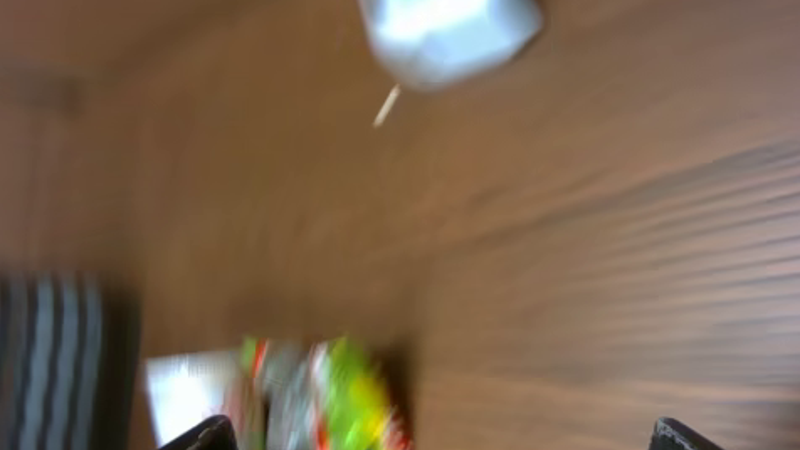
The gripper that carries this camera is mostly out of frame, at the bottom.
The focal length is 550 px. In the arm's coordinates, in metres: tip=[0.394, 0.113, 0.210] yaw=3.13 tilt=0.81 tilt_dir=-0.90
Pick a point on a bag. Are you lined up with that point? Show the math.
Bag: at (326, 427)
Going straight down, the gripper lands at: (681, 377)
Gap right in the image ≈ -0.212 m
Gap up in the image ≈ -0.038 m
Image right, in the arm's axes = (cos(yaw), sin(yaw)) = (cos(3.13), sin(3.13)) = (-1.000, 0.012)
Image up, in the arm's axes = (-sin(yaw), cos(yaw)) = (-0.012, -1.000)
Move = gap right × image right + gap up × image up = -0.212 × (-1.000, 0.012) + (-0.038) × (-0.012, -1.000) = (0.212, 0.035) m
Goal = tip + move = (0.394, 0.113) + (0.212, 0.035) = (0.606, 0.148) m
Distance to move = √(0.212² + 0.035²) = 0.215 m
Lined up (within 0.02 m)? 0.215 ≥ 0.02, so no
